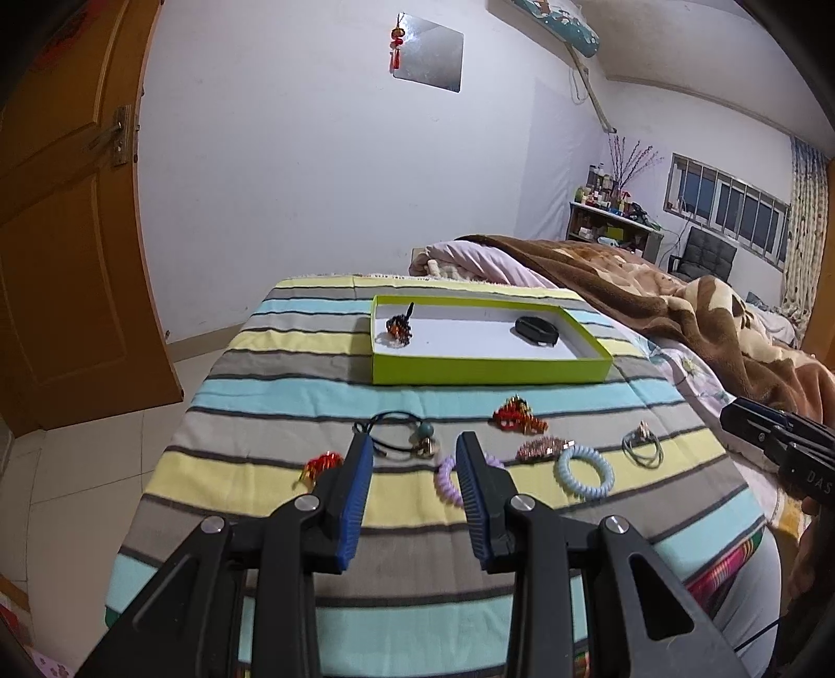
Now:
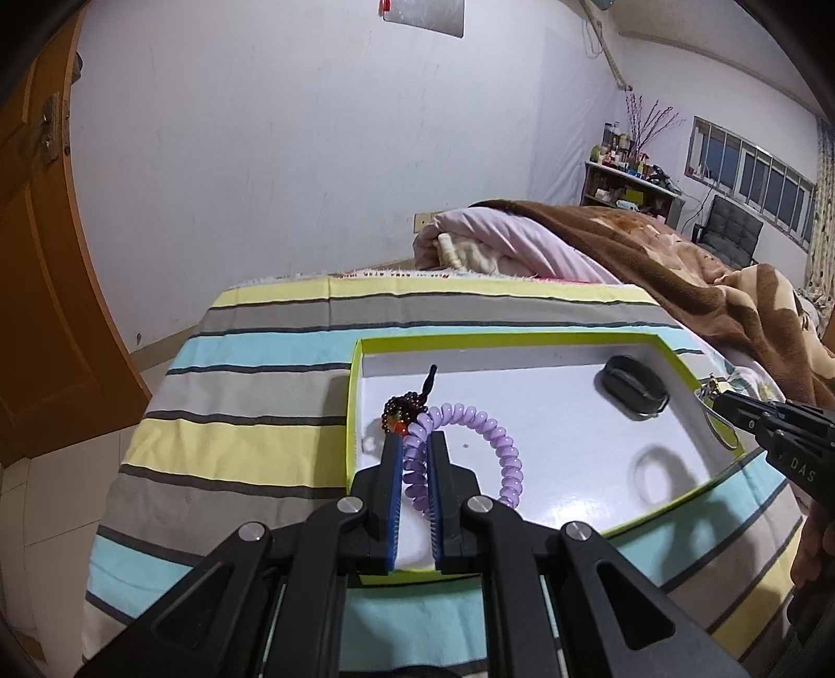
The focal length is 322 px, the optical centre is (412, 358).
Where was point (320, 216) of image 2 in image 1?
[332, 245]
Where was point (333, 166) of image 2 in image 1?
[346, 203]
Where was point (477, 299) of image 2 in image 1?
[444, 290]
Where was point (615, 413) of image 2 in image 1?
[519, 341]
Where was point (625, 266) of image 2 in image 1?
[573, 282]
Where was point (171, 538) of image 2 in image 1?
[267, 373]
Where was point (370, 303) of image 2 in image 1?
[379, 289]
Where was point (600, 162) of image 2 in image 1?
[584, 202]
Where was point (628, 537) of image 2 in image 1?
[519, 388]
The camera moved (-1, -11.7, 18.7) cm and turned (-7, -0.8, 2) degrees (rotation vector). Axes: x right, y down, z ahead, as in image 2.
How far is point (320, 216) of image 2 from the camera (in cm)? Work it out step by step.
Same point in image 1: (332, 245)
Lens distortion: too large to triangulate
Depth by eye ~ 108.3 cm
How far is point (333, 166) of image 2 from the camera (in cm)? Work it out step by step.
Same point in image 1: (346, 203)
Lens distortion: too large to triangulate
Depth by eye ~ 99.1 cm
